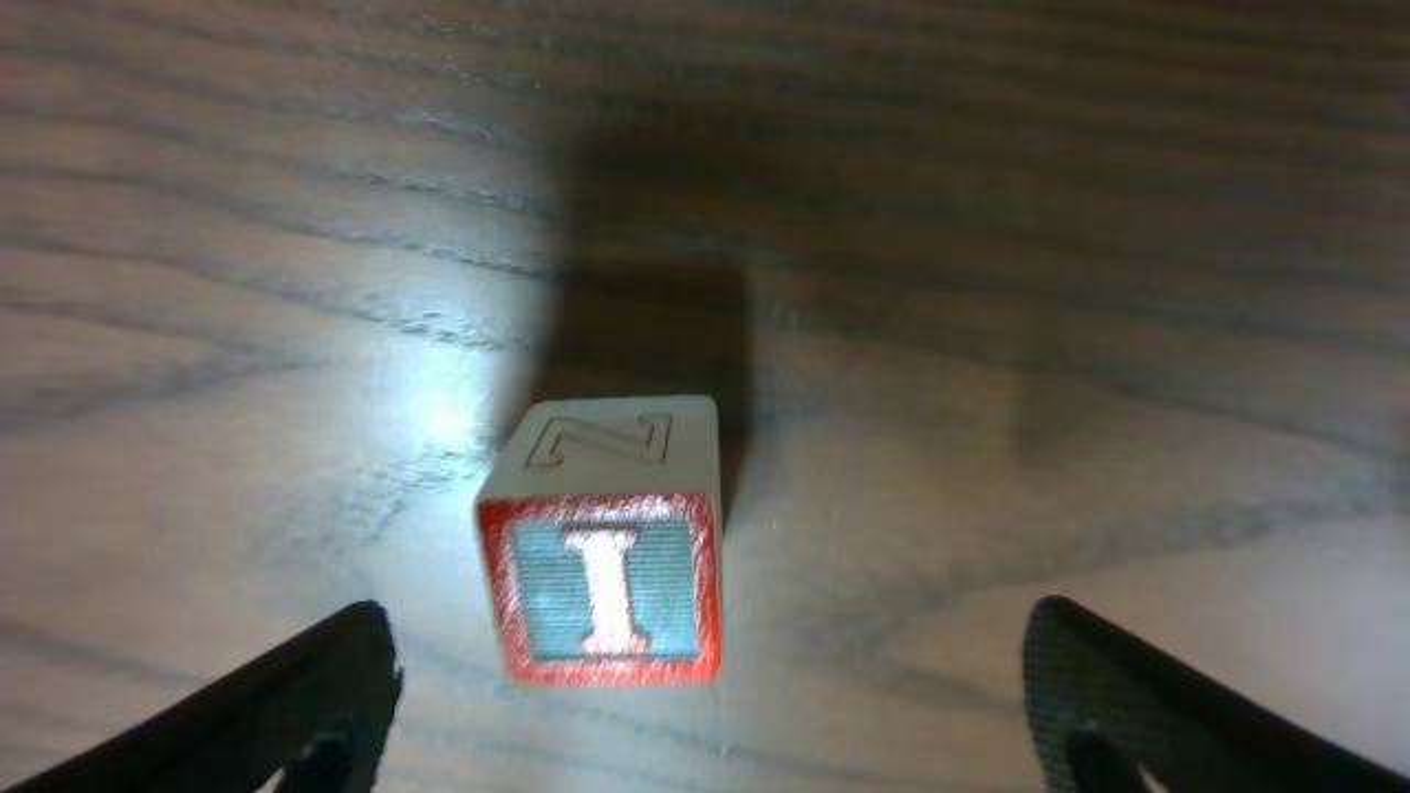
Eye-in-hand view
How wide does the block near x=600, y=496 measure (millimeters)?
29 millimeters

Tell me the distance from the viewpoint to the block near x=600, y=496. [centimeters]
8.5 centimeters

